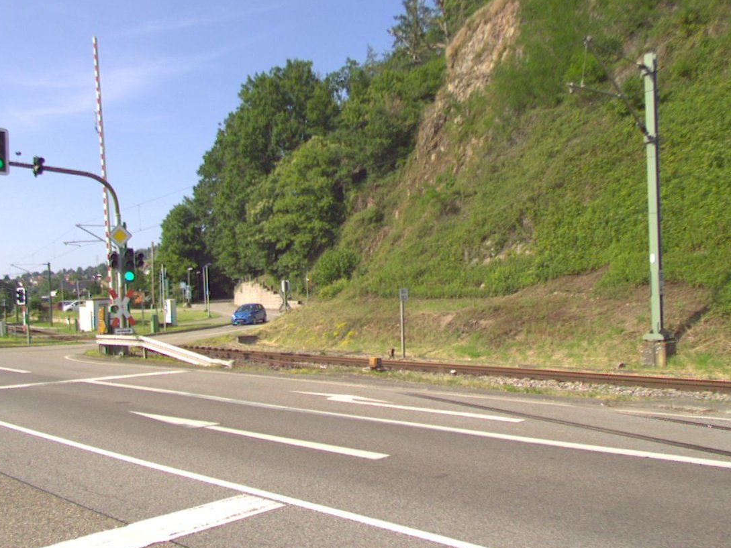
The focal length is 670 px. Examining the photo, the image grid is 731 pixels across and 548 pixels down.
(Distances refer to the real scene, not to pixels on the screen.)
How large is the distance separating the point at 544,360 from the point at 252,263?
60.4 metres

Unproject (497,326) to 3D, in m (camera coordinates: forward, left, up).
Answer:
(23.15, -4.44, -1.74)

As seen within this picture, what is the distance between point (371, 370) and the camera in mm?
21145

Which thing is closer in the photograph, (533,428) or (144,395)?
(533,428)

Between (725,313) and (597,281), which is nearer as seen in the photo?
(725,313)

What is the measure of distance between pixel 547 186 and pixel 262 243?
49671 mm

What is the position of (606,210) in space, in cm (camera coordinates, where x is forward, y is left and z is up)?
(2578, -883, 222)

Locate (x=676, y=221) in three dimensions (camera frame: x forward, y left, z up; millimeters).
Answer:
(22478, -9893, 1588)

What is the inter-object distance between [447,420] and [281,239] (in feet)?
199

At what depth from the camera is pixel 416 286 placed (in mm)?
31265

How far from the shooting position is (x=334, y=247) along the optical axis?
6946cm

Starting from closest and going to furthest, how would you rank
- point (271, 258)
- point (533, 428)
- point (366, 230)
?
point (533, 428) < point (366, 230) < point (271, 258)

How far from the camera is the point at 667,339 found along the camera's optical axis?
1775 centimetres

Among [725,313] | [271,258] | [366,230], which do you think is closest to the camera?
[725,313]

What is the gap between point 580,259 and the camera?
81.6 feet

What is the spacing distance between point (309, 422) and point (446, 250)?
72.1 ft

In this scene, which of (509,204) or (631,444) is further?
(509,204)

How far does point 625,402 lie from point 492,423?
12.9 feet

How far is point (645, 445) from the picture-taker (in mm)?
8246

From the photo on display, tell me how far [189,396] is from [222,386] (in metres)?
2.07

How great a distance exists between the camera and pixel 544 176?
29594mm

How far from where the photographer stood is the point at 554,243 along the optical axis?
2649 cm

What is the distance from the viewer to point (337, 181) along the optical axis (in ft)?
225
